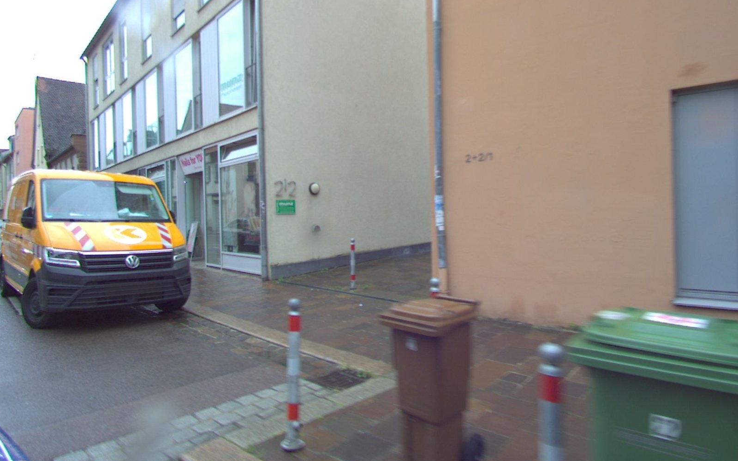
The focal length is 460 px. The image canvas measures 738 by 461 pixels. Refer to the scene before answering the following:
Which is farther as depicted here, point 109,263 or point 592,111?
point 109,263

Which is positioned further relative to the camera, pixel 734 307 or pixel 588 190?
pixel 588 190

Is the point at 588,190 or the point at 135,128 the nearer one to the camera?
the point at 588,190

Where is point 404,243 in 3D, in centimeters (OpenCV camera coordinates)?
(95, 33, 1228)

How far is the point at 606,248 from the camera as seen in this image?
5.35 metres

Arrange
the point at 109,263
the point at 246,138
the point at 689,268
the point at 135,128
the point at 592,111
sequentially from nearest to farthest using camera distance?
the point at 689,268 → the point at 592,111 → the point at 109,263 → the point at 246,138 → the point at 135,128

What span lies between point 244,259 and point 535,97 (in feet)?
24.0

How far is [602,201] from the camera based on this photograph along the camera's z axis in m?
5.33

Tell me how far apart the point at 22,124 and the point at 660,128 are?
5380 cm

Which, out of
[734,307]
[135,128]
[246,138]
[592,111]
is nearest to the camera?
[734,307]

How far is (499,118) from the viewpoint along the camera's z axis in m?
6.02

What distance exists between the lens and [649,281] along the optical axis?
16.8 feet

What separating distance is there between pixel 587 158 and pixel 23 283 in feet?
25.3

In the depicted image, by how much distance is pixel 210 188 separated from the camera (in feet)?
40.6

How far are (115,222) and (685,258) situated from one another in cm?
734

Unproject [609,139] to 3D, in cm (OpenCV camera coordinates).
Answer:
(275, -101, 527)

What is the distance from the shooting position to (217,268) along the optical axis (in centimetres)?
1173

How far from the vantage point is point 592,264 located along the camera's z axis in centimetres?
545

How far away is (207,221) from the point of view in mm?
12354

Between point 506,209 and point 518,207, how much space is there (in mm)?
155

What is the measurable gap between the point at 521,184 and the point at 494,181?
1.18ft

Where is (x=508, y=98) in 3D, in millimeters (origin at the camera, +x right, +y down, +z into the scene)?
(1809, -1672, 5952)

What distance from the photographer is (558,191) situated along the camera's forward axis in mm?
5667
